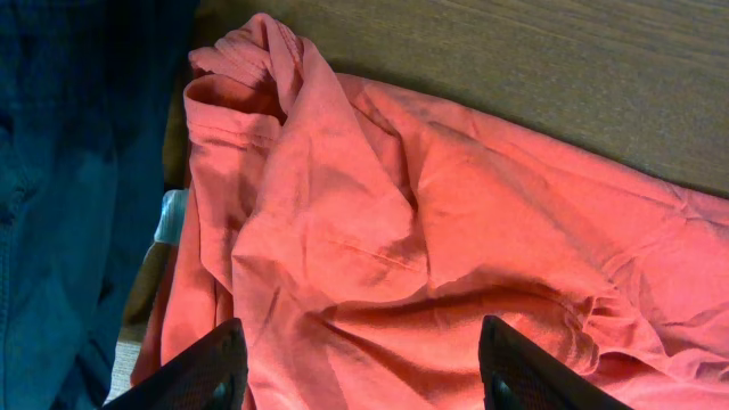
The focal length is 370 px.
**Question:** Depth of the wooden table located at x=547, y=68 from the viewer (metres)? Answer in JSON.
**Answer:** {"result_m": 0.228}

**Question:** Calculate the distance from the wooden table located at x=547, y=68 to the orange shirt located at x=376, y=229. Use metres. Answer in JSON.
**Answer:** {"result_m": 0.146}

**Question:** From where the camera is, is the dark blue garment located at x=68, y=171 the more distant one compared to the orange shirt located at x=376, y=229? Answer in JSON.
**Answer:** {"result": false}

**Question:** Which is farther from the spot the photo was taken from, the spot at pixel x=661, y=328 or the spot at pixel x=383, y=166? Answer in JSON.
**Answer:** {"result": "spot at pixel x=661, y=328"}

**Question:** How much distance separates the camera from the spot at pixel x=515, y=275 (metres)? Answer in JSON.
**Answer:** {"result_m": 0.226}

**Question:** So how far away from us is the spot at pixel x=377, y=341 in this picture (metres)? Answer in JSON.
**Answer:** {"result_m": 0.215}

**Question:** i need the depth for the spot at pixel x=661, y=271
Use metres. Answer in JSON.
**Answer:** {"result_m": 0.242}

